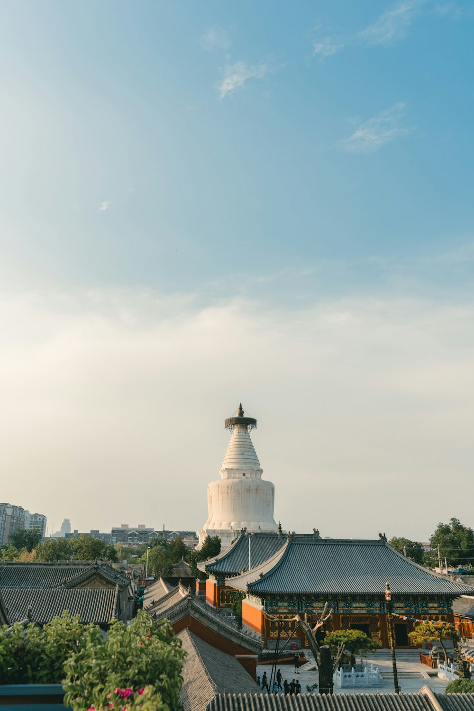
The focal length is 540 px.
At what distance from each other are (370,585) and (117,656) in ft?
96.4

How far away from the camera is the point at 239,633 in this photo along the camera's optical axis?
70.1 feet

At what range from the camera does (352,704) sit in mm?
13445

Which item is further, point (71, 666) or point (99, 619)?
point (99, 619)

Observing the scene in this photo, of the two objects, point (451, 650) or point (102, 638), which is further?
point (451, 650)

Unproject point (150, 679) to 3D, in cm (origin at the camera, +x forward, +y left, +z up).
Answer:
(827, 134, -497)

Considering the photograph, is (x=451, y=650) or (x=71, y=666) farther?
(x=451, y=650)

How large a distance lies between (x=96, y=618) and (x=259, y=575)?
11695 mm

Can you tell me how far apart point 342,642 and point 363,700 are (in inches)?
478

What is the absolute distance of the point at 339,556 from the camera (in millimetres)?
37812

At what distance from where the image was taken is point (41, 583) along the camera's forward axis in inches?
1564

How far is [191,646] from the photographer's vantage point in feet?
61.2

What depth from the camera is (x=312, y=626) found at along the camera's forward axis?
33.3 meters

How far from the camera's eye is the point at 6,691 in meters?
9.52

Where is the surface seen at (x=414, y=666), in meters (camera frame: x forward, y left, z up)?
(29.84, -9.84, -17.25)

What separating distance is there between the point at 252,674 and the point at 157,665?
15.1 m

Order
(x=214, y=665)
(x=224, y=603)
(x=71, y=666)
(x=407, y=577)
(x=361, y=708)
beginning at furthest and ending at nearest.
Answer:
(x=224, y=603)
(x=407, y=577)
(x=214, y=665)
(x=361, y=708)
(x=71, y=666)

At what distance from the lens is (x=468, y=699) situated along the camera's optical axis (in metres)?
13.8

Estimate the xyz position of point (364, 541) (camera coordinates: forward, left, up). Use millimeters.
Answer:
(39781, -9402, -13744)

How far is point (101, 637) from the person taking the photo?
9.37 meters

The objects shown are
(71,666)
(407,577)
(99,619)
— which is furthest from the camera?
(407,577)

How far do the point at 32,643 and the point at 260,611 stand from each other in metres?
25.8

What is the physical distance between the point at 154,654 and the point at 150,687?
109 centimetres
